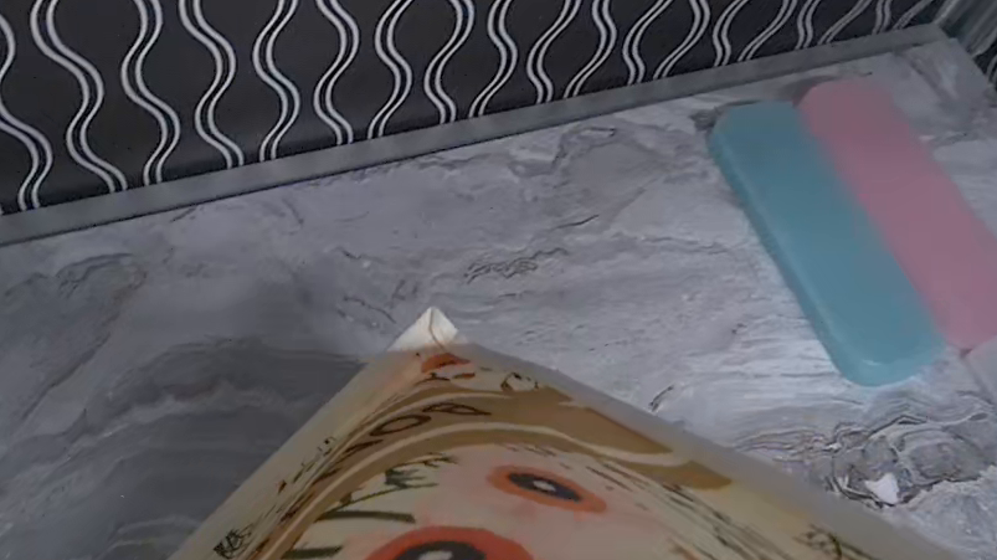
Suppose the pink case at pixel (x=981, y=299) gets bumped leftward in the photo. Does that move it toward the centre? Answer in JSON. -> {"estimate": "yes"}
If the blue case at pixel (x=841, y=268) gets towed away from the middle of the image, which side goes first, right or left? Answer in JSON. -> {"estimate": "right"}
